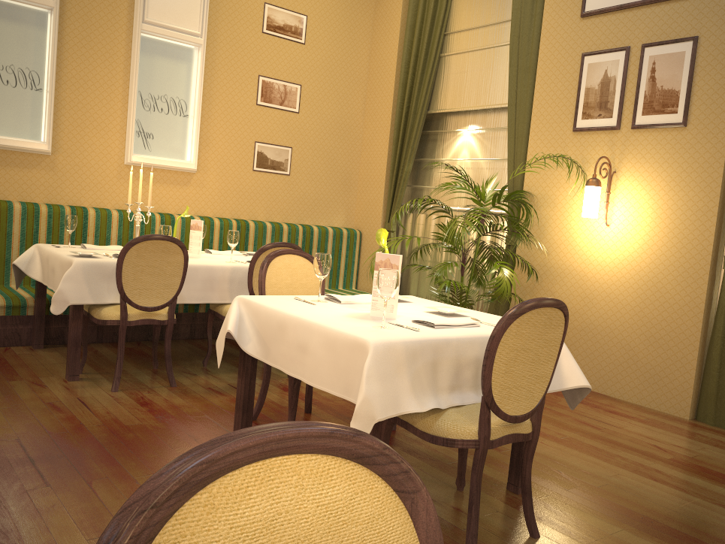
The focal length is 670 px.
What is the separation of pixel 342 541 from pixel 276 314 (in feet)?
6.96

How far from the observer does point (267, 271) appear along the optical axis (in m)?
3.64

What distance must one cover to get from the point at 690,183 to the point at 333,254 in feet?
12.2

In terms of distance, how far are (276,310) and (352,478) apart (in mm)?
2100

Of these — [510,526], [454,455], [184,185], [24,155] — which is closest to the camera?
[510,526]

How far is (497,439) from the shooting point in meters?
2.41

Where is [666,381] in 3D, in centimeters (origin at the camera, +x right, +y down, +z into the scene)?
(215, 77, 469)

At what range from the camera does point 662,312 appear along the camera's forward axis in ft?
15.5

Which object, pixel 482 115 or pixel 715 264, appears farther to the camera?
pixel 482 115

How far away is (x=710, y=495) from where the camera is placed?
320 centimetres

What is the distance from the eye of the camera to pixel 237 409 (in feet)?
10.3

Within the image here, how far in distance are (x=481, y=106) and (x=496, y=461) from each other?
3856mm

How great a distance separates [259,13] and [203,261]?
310cm

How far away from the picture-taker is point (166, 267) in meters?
4.07

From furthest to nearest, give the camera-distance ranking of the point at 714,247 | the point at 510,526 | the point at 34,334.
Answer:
the point at 34,334 → the point at 714,247 → the point at 510,526

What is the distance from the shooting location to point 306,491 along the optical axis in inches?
27.5

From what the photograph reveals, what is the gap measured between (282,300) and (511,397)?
1.16 meters

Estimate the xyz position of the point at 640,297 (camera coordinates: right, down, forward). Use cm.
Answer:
(204, 18, 486)

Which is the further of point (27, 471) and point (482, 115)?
point (482, 115)

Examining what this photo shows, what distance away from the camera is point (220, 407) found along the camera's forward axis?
3.86 meters

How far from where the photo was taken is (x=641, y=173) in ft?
16.0

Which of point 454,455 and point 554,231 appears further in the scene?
point 554,231

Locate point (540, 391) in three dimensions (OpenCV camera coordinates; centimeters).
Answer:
(67, 45, 252)
